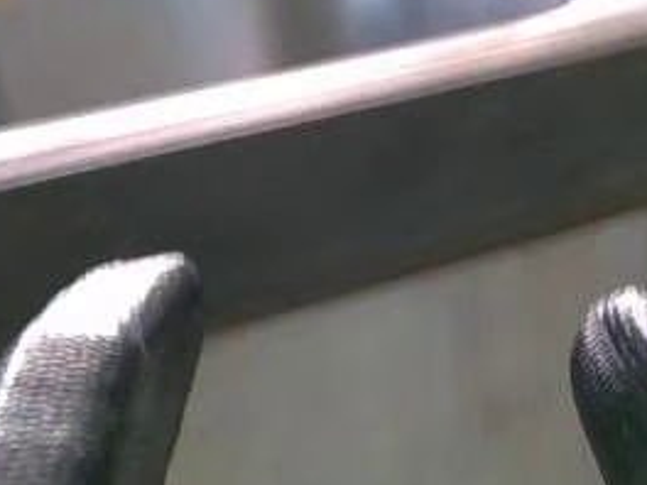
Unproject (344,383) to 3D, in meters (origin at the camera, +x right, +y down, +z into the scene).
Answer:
(0.009, 0.062, 0.445)

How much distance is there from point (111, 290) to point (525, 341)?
1.319 feet

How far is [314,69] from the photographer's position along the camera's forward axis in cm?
41.7

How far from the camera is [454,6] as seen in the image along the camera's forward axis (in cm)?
69.8

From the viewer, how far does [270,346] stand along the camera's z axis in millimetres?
423

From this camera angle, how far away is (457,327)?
45.4 centimetres

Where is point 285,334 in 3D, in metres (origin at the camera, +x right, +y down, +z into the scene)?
(-0.016, 0.038, 0.423)

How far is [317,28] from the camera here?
32.38 inches

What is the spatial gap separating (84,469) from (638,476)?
0.168 ft

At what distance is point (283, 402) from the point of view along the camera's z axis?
438 mm

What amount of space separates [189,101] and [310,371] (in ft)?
0.418

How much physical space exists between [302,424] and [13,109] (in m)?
0.464

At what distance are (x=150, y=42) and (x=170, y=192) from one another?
493 mm

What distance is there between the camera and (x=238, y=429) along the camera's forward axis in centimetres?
43.6

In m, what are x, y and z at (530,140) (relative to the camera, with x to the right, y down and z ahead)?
(0.086, -0.042, 0.414)

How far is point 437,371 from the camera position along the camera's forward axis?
46.0cm

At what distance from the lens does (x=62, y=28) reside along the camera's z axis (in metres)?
0.801

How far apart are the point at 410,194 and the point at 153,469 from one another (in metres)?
0.328
